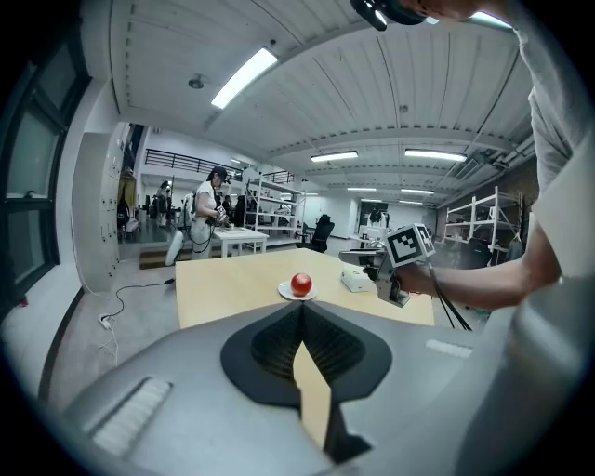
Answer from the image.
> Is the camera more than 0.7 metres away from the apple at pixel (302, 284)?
no
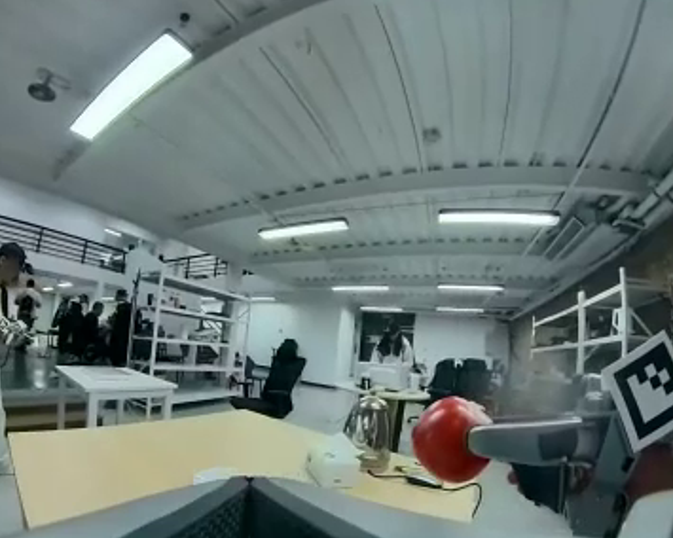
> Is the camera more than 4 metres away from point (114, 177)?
no
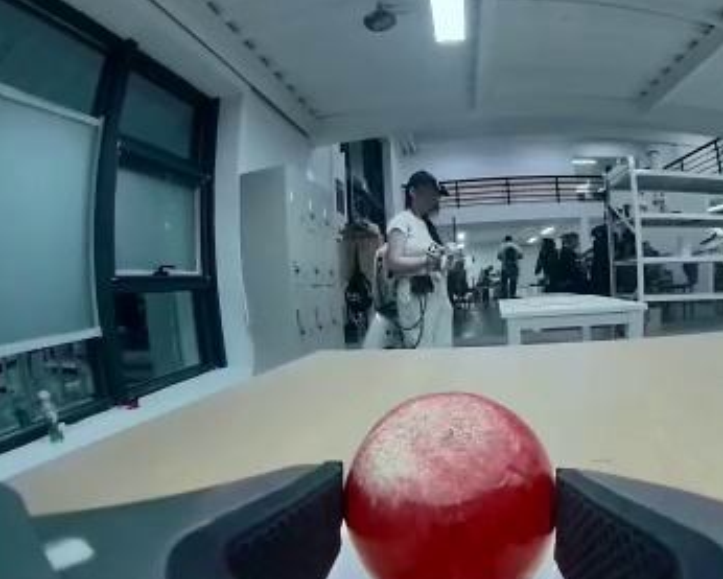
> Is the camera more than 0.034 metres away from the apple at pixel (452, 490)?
yes
